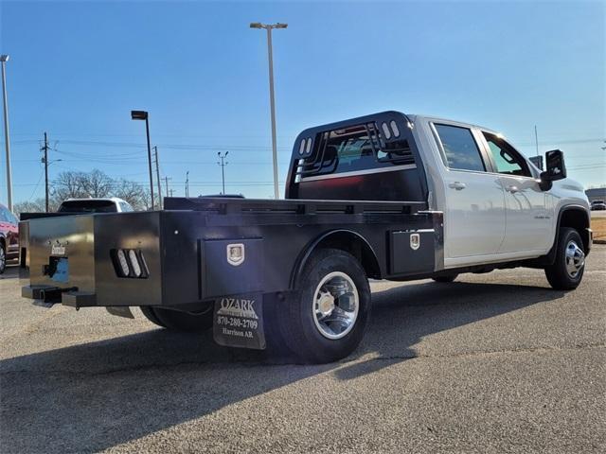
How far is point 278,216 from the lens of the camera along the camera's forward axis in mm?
3844

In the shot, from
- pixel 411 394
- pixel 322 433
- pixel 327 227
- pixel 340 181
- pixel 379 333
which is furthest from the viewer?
pixel 340 181

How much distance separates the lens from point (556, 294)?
7.18 m

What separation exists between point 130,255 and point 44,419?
109 centimetres

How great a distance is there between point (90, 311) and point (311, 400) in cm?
451

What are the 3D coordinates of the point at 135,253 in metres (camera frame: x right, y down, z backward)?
(-1.05, 0.17, -3.35)

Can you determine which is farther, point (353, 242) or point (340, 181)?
point (340, 181)

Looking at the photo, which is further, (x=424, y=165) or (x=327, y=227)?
(x=424, y=165)

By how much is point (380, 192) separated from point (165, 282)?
324cm

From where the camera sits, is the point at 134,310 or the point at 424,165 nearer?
the point at 424,165

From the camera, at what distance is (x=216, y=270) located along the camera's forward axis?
345 cm

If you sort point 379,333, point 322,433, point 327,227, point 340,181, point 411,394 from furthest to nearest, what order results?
point 340,181
point 379,333
point 327,227
point 411,394
point 322,433

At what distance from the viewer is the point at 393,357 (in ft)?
14.3

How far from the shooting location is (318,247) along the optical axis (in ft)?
13.8

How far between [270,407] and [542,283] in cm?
645

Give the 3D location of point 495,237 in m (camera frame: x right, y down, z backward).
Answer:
(2.23, 0.13, -6.19)

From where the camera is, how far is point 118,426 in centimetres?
308

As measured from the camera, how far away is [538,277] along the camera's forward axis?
9203mm

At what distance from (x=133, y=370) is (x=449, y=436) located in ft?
8.27

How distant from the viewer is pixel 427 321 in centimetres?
578

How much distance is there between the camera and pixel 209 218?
134 inches

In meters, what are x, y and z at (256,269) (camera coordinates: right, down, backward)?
(-0.32, 0.29, -3.67)

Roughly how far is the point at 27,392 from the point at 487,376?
127 inches
